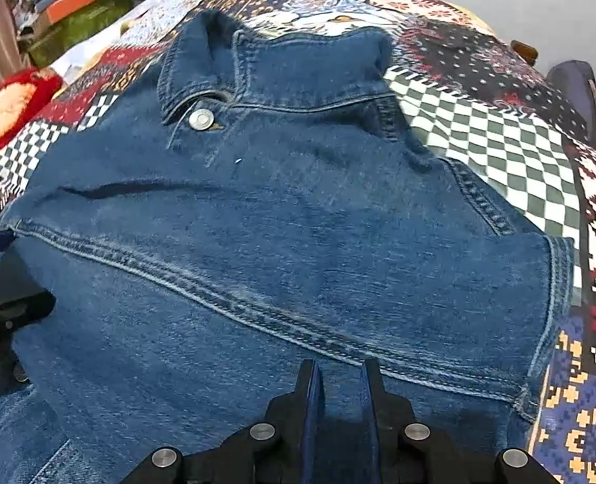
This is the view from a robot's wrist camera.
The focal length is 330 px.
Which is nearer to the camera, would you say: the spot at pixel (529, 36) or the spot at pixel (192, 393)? the spot at pixel (192, 393)
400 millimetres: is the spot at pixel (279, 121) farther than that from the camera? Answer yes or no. no
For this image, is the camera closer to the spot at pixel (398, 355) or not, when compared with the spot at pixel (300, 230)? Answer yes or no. yes
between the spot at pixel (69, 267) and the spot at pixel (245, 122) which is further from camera the spot at pixel (245, 122)
